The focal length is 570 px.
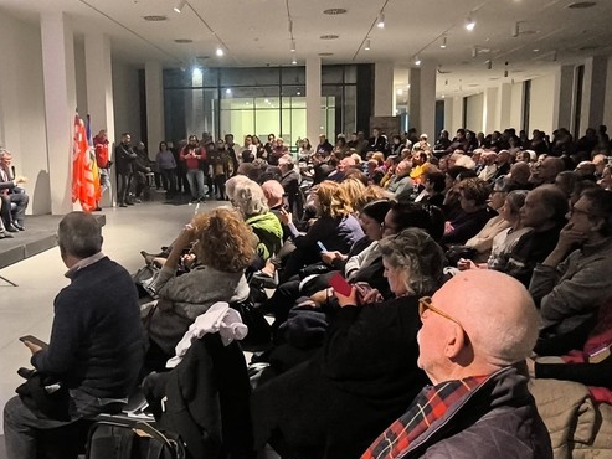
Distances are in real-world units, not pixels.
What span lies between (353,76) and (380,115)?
1.60 m

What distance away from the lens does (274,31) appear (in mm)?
11292

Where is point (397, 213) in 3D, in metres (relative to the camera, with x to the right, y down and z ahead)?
(0.49, -0.09, 3.15)

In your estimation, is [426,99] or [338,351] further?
[426,99]

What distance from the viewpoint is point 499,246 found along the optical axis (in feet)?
12.4

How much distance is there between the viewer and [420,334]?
111cm

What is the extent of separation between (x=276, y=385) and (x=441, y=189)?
13.9 feet

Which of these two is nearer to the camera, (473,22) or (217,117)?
(473,22)

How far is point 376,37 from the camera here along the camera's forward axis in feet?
40.6

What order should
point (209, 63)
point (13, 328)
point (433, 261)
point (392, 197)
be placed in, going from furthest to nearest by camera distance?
1. point (209, 63)
2. point (392, 197)
3. point (13, 328)
4. point (433, 261)

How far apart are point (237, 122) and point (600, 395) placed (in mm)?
16665

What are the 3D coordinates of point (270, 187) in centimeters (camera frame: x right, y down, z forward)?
(-32, -37, 498)

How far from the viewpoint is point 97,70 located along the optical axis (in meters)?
10.8

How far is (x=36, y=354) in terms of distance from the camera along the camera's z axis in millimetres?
2228

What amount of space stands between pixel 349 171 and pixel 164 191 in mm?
9265

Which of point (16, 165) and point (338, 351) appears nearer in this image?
point (338, 351)

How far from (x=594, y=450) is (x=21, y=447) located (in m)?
1.98

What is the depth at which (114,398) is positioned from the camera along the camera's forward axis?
229 cm

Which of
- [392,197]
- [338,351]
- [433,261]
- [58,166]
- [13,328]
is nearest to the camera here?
[338,351]

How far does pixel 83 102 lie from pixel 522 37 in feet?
32.3

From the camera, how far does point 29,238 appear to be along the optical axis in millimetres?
6986

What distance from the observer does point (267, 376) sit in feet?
9.02

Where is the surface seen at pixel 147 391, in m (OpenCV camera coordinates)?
(-0.65, 0.66, 2.30)
